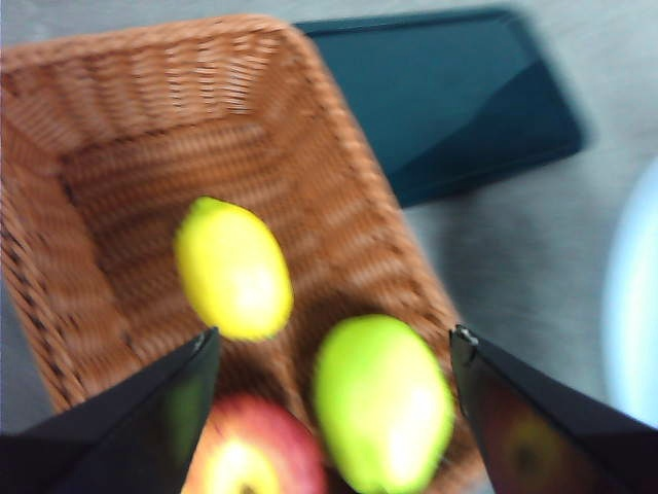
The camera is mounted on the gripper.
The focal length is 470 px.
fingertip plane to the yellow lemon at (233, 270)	10 centimeters
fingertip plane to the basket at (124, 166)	17 centimeters
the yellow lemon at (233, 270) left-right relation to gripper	left
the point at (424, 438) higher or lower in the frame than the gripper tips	lower
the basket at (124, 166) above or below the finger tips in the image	above
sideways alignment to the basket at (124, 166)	13 centimeters left
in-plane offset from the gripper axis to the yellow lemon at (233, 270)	5 centimeters left, then 2 centimeters down
